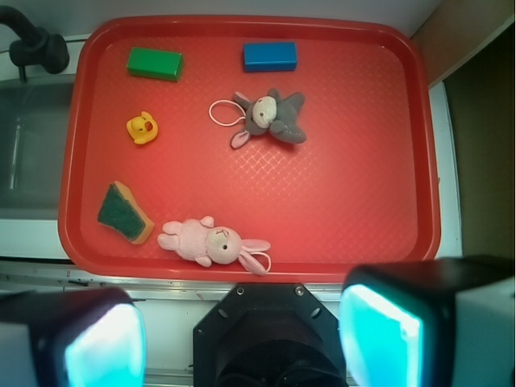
Q: If you had to point to where the duck isn't, would you point left or right of centre? Answer in JSON.
A: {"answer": "right"}
Q: On a crowded shelf, which would be harder to squeeze into a gap, the green block located at (153, 64) or the red tray located at (402, 145)? Answer in JSON.
A: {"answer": "the red tray"}
Q: A case fits the red tray located at (402, 145) snugly. Would there be room to spare if the duck were put in it instead? Answer in JSON.
A: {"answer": "yes"}
